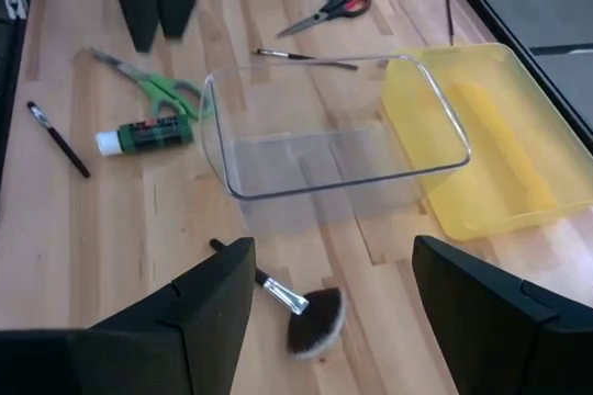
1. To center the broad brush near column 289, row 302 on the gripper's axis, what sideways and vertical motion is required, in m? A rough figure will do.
Move the gripper 0.03 m left and 0.16 m down.
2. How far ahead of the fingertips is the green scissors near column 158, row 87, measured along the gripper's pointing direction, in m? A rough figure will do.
0.38 m or so.
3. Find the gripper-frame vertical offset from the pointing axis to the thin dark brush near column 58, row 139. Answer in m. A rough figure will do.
It's 0.03 m down in the gripper's frame.
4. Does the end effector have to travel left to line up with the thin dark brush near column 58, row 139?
yes
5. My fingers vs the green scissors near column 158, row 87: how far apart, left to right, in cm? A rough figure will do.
21 cm left, more or less.
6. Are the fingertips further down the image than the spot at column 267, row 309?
No.
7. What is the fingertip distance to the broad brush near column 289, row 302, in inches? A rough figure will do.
About 10 in straight-line.
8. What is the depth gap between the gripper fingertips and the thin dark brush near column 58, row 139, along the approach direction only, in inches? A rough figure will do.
Around 12 in forward.
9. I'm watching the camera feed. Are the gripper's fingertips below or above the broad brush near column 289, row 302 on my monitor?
The gripper's fingertips appear above the broad brush near column 289, row 302 in the image.
